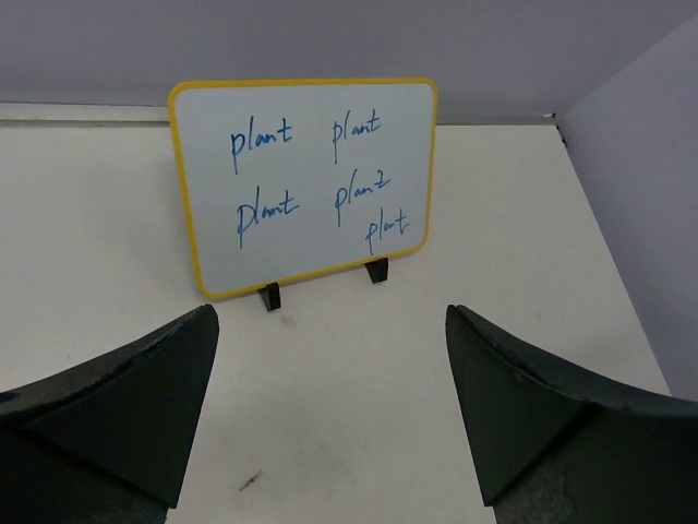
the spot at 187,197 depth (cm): 40.0
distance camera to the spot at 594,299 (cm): 71.6
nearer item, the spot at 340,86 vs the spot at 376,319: spot at 340,86
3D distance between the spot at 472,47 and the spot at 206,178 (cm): 42.0
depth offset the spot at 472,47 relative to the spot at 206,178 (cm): 18.5
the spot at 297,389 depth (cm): 47.7
